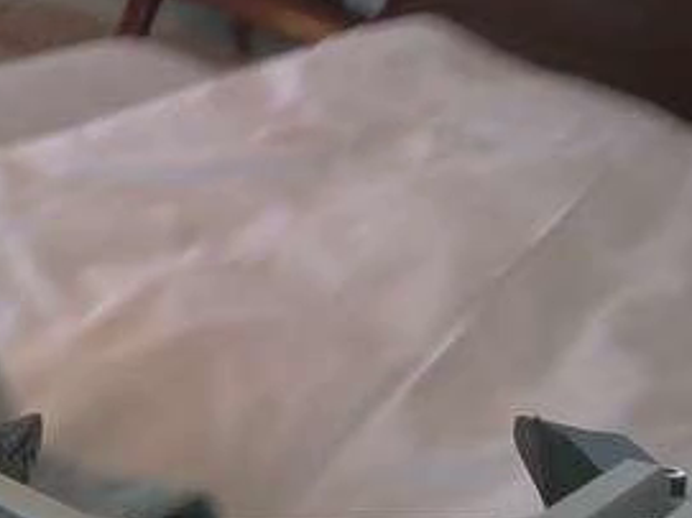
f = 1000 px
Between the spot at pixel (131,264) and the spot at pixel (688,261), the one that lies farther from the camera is the spot at pixel (688,261).
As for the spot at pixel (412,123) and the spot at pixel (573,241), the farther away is the spot at pixel (412,123).
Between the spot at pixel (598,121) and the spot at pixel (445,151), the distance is 1 ft.
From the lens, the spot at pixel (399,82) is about 4 ft away.
